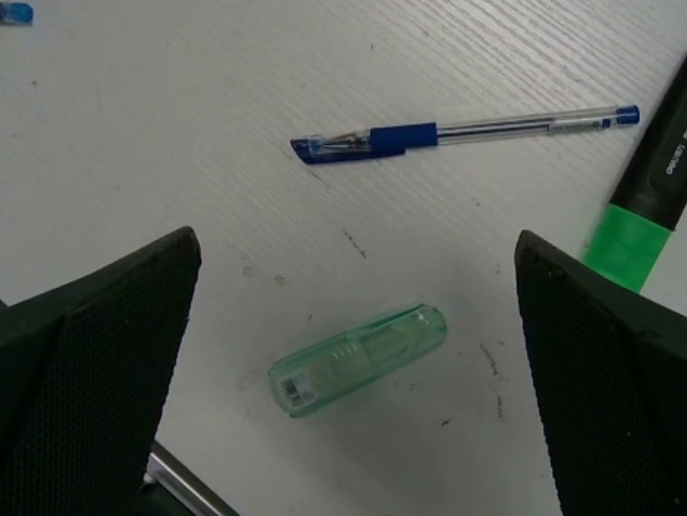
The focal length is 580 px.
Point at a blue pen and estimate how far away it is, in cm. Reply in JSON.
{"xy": [376, 143], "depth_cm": 25.4}
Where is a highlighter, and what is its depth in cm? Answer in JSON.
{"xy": [656, 184], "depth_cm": 23.1}
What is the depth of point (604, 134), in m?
0.247
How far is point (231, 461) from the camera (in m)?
0.283
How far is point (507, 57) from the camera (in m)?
0.251
